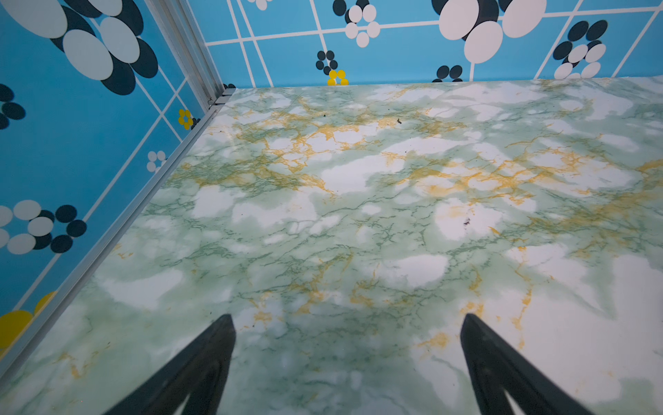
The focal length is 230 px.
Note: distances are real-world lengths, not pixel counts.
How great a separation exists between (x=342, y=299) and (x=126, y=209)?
1.044 feet

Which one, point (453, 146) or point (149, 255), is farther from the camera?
point (453, 146)

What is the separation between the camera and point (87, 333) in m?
0.168

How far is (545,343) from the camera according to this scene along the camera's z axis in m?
0.146

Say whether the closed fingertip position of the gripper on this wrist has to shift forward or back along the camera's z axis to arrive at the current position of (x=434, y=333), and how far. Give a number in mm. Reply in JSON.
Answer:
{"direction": "forward", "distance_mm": 59}

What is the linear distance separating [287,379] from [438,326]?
0.102 metres

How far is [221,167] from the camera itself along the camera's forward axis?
0.275 m

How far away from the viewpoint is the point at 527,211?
0.681 ft

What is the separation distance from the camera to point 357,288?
6.91 inches

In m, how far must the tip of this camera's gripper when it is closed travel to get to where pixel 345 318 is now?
0.075

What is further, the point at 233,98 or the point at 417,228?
the point at 233,98

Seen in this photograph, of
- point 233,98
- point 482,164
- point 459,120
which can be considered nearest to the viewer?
point 482,164

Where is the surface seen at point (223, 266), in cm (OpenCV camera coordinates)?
(-10.3, 5.8, 19.4)

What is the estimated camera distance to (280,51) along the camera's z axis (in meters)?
0.397

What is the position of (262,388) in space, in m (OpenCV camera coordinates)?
(-0.051, 0.112, 0.141)

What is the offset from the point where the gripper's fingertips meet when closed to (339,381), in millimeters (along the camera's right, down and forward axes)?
(-3, 57, 47)

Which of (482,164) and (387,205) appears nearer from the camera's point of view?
(387,205)

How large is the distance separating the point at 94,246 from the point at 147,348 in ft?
0.628

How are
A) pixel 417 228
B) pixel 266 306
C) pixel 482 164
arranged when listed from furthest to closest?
pixel 482 164, pixel 417 228, pixel 266 306

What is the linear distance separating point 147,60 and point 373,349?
1.460 feet

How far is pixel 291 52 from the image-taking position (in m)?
0.398

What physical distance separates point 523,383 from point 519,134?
0.286 meters

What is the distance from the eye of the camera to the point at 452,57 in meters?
0.386

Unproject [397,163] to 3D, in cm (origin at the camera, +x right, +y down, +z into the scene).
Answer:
(5.7, -3.0, 25.8)

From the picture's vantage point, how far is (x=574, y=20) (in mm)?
340

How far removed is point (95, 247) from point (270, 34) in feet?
1.167

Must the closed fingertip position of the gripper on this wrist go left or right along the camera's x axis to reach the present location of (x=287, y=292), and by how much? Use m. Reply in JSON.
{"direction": "left", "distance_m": 0.044}
